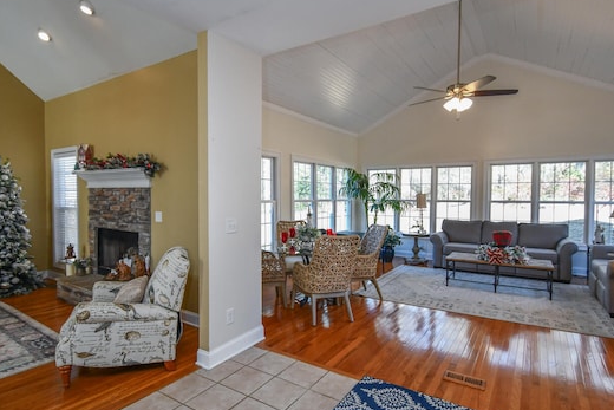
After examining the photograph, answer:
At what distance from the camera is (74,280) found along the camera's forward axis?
4458 millimetres

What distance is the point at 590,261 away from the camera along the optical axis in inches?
191

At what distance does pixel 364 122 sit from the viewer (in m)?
7.38

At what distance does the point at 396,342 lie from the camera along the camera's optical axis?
10.5 feet

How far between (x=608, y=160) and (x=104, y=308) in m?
7.61

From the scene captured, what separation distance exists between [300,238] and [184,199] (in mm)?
1607

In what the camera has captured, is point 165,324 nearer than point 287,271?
Yes

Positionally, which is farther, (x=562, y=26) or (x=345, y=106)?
(x=345, y=106)

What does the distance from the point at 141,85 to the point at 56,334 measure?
2917 mm

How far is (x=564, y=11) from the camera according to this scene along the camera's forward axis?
12.0 feet

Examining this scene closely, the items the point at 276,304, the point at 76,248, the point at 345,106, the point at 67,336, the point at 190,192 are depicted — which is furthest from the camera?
the point at 345,106

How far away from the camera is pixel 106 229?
4.66m

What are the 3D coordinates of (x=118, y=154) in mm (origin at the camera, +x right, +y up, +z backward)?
(-2377, 647, -4166)

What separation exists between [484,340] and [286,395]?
207 cm

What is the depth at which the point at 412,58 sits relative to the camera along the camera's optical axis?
554 centimetres

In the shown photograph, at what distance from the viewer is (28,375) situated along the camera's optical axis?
2737mm

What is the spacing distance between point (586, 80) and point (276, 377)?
6.82m

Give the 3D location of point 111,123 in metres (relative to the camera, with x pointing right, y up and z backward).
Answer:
(-2.64, 1.11, -4.45)

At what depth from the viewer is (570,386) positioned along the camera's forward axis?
7.81 feet

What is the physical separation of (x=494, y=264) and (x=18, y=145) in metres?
7.64

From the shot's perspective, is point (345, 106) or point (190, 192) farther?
point (345, 106)

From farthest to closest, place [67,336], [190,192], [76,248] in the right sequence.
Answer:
1. [76,248]
2. [190,192]
3. [67,336]

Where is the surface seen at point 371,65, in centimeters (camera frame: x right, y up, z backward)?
(109, 235, -533)
